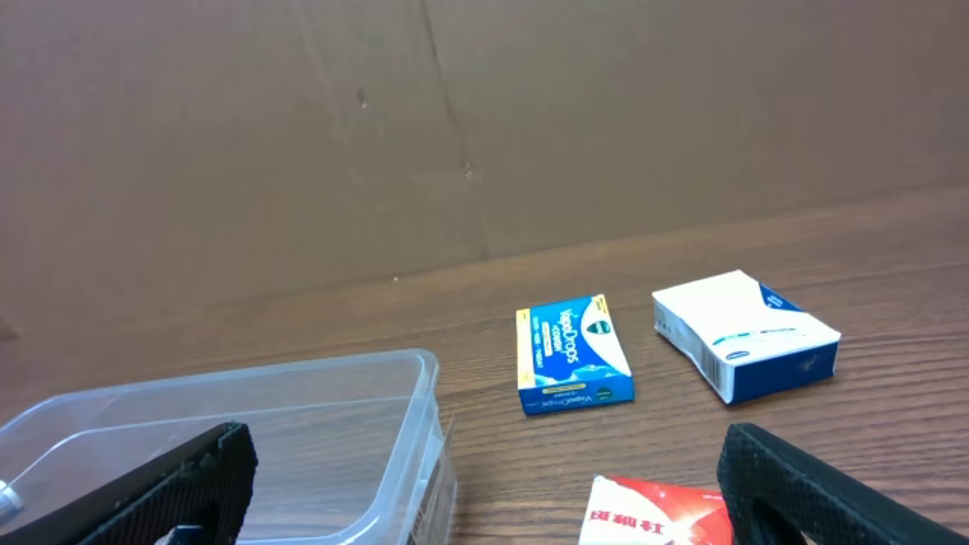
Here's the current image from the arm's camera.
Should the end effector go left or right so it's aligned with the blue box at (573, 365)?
right
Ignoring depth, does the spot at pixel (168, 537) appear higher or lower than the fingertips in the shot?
lower
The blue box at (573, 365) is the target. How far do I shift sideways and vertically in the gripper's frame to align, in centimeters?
right: 6.7 centimeters, down: 14.5 centimeters
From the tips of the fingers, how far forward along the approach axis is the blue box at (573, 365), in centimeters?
23.2 centimeters
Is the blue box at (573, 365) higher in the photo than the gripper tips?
yes
